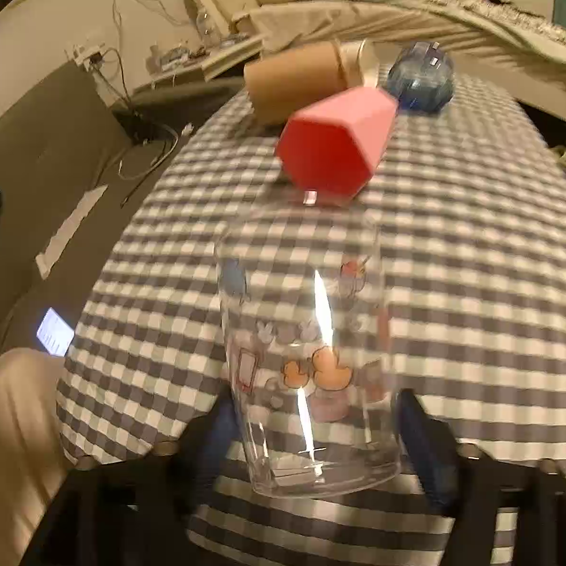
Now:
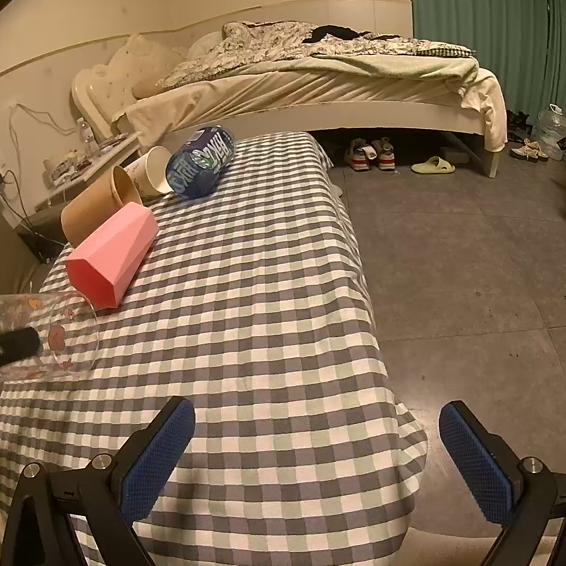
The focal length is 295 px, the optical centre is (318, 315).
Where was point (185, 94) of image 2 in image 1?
[322, 9]
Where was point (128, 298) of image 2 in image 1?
[366, 193]
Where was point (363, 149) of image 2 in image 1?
hidden
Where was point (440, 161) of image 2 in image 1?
[565, 153]
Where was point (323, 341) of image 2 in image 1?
out of view
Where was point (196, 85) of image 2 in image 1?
[335, 3]
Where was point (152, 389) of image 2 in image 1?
[439, 324]
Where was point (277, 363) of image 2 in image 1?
out of view
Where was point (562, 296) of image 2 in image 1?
out of view
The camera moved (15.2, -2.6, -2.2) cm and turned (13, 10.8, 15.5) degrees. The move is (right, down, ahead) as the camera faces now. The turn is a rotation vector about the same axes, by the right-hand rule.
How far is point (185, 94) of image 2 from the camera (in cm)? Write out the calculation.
In image 1: (322, 9)
Lens distortion: too large to triangulate
Depth by eye ~ 98.6 cm
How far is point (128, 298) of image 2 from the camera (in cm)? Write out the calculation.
In image 1: (366, 193)
Lens distortion: too large to triangulate
Depth by eye ~ 23.0 cm
